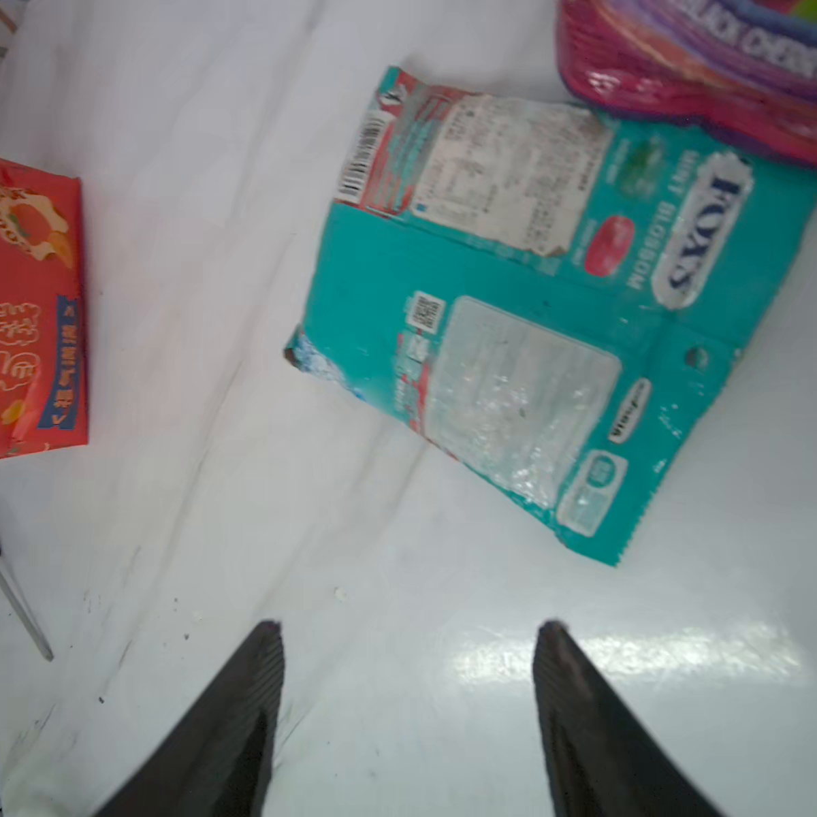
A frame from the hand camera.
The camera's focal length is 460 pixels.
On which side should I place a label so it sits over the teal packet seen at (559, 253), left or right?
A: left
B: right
B
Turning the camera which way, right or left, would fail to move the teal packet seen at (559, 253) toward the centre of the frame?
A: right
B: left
B
